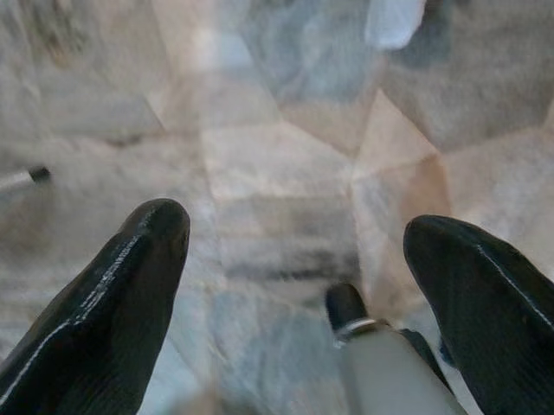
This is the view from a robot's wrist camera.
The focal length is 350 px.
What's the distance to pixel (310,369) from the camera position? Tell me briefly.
From where the picture was taken, pixel (310,369) is about 646 millimeters away.
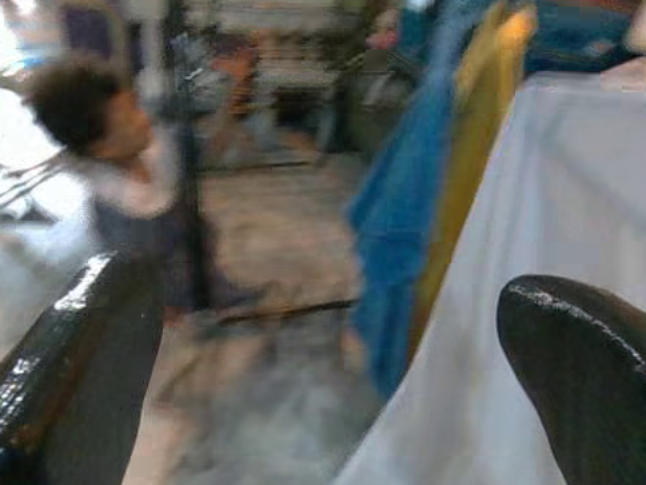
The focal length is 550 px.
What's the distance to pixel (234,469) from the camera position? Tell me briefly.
From where the picture was taken, pixel (234,469) is about 921 millimeters away.
